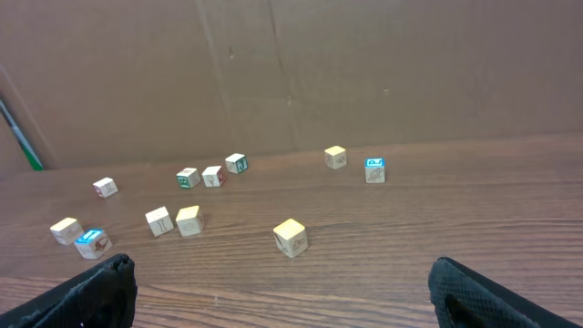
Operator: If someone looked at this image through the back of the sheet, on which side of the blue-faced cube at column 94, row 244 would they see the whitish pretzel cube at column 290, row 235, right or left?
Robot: left
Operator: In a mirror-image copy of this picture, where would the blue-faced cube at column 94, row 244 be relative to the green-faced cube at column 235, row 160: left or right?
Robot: right
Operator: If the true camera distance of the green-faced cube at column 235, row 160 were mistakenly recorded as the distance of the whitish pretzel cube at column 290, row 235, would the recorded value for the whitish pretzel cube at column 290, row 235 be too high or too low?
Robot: too high
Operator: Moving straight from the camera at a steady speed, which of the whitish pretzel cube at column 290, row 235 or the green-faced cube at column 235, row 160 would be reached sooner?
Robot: the whitish pretzel cube
